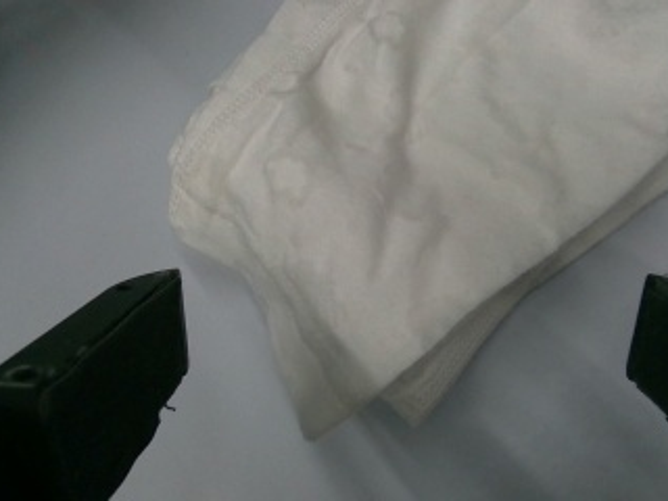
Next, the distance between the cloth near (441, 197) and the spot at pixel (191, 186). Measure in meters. 0.075
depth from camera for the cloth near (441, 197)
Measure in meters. 0.116
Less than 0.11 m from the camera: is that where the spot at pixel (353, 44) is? No.
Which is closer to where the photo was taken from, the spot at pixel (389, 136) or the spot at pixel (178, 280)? spot at pixel (178, 280)
